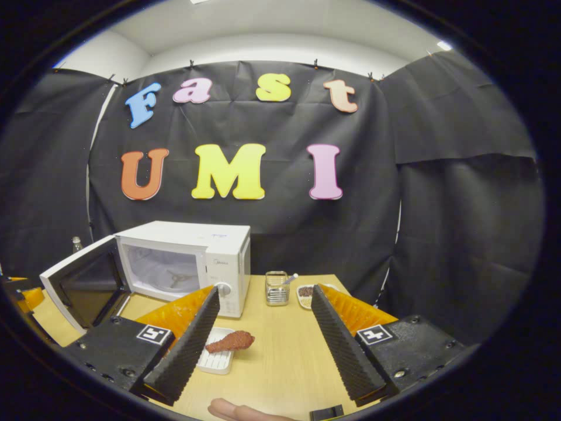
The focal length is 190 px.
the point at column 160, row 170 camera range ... 79.2 centimeters.
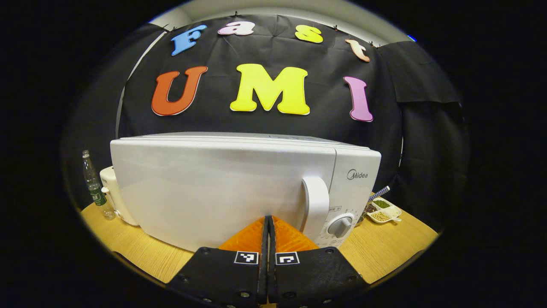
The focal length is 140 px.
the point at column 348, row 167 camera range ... 11.7 centimeters.
